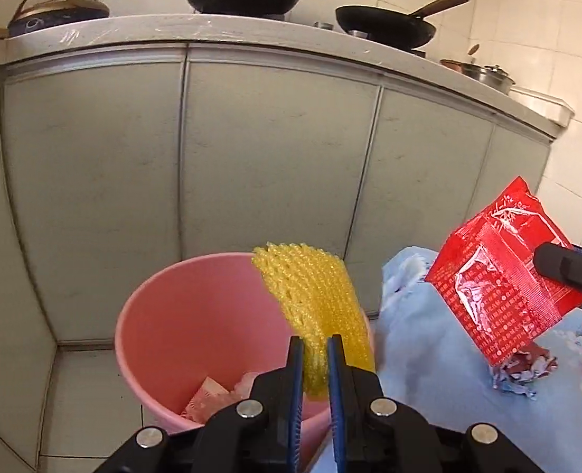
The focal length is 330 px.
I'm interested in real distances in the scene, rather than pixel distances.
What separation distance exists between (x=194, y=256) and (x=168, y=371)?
38.7cm

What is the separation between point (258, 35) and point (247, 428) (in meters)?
0.593

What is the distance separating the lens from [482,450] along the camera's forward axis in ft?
0.168

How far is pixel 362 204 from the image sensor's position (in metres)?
0.756

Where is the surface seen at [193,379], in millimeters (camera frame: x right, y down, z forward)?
(-130, 182, 380)

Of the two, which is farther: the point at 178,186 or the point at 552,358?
the point at 178,186

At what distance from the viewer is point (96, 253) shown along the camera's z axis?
609 mm

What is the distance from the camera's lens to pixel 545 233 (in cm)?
14.1

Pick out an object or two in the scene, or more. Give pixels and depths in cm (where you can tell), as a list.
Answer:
- yellow foam net [314,308]
- pink bin [150,329]: 28.9 cm
- crumpled wrapper [524,366]: 21.3 cm

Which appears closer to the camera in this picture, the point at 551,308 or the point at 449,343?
the point at 551,308

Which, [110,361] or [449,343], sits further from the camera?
[110,361]

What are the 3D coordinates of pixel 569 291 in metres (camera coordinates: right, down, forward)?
(0.148, 0.026, 0.125)

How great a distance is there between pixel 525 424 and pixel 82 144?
0.749 m

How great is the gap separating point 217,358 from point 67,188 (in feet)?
1.469

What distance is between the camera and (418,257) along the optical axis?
0.403 metres

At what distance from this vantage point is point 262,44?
0.514m

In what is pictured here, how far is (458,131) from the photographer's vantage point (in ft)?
2.393

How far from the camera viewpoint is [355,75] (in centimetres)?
59.8
